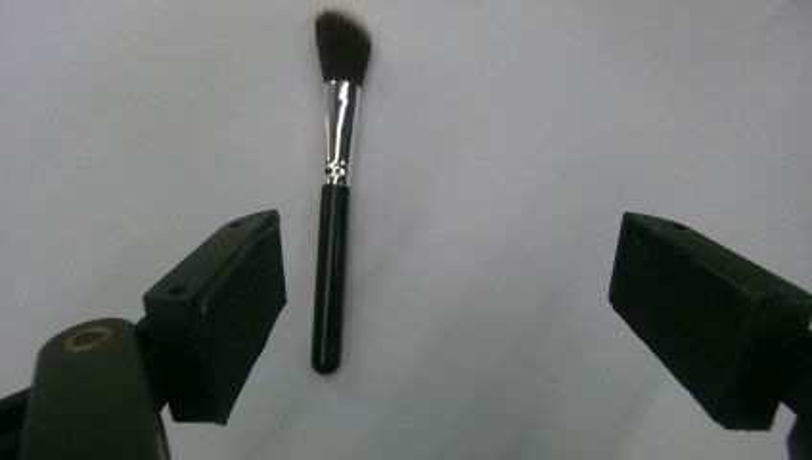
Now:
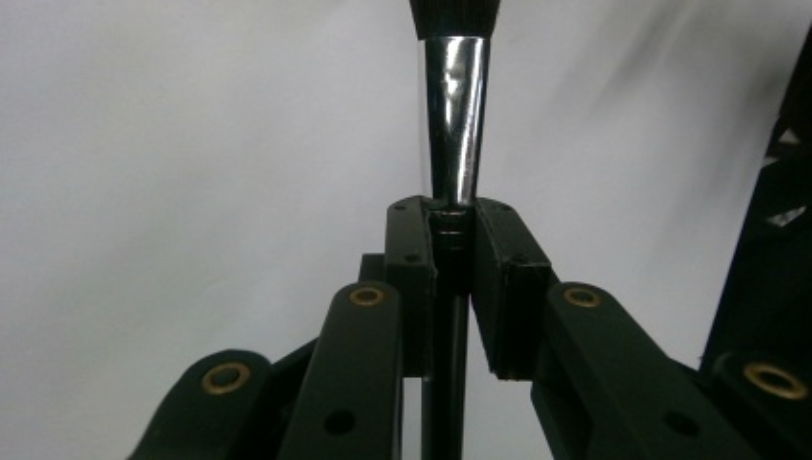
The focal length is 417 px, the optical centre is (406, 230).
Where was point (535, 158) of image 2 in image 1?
[724, 105]
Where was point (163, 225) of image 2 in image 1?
[373, 186]
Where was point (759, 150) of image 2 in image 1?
out of view
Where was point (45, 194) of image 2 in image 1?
[287, 164]
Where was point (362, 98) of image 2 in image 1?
[535, 61]
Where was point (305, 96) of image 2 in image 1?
[482, 64]
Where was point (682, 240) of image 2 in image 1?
out of view
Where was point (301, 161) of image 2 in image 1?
[483, 125]
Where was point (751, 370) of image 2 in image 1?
on the gripper
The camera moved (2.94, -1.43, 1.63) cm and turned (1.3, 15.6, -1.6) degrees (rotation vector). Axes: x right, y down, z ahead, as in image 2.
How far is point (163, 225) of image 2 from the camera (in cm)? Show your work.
Same point in image 1: (373, 186)
Lens distortion: small
Without the rotation = (373, 186) rotated by (-1.3, -15.6, 1.6) degrees = (255, 191)
Parallax in x = 255 - 163 = 92 px
Pixels from centre = 255 - 406 = -151 px
Depth = (focal length * move right - pixels from centre * move ahead) / parallax = (417 * 2.94 - (-151) * 1.63) / 92 = (1225.98 - (-246.13)) / 92 = 1472.11 / 92 = 16.0 cm
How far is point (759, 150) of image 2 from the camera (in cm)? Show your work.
Same point in image 1: out of view, so can't triangulate
Depth ~ 29.9 cm
